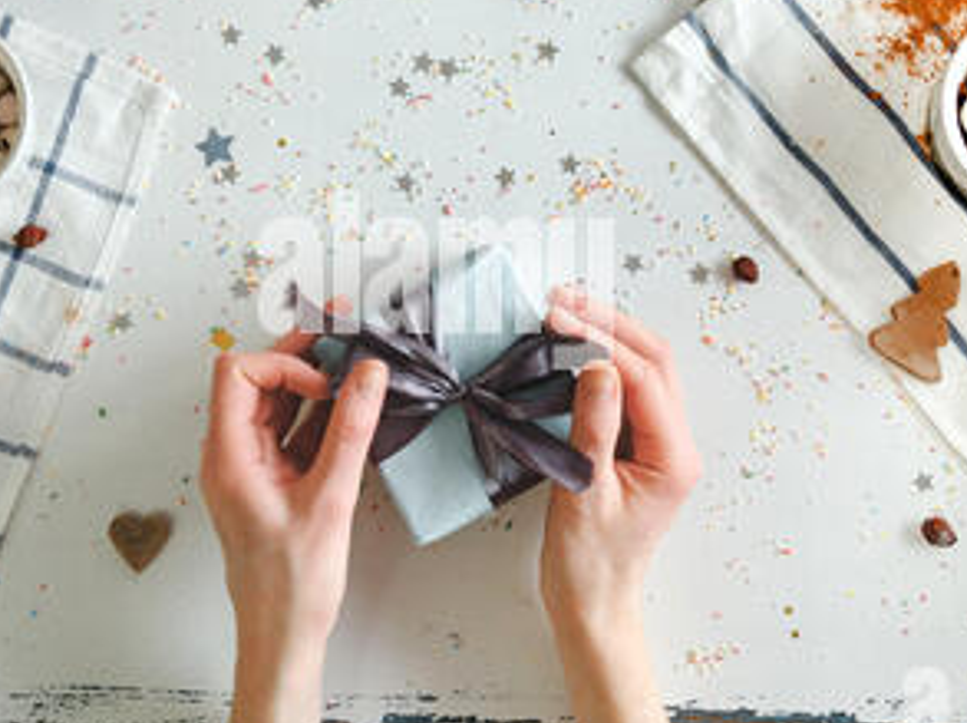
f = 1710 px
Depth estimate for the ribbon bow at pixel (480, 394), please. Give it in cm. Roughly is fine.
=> I'd say 85 centimeters.
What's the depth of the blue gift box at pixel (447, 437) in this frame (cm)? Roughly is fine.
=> Depth: 87 centimeters.
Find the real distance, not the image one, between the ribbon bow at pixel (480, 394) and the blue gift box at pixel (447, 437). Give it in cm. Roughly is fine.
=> Best guess: 3 centimeters.
